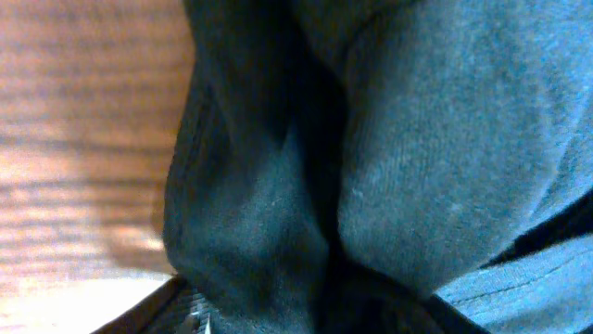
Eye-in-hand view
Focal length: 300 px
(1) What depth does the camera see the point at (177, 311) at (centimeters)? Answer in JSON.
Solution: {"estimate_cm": 6.8}
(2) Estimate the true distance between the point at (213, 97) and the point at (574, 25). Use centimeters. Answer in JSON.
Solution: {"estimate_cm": 7.8}
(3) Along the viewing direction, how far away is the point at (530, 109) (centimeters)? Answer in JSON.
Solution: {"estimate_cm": 6.5}
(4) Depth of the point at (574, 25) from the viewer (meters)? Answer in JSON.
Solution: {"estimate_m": 0.062}
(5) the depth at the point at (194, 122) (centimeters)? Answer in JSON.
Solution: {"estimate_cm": 7.1}
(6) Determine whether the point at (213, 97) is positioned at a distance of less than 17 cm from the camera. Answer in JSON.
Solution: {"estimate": true}
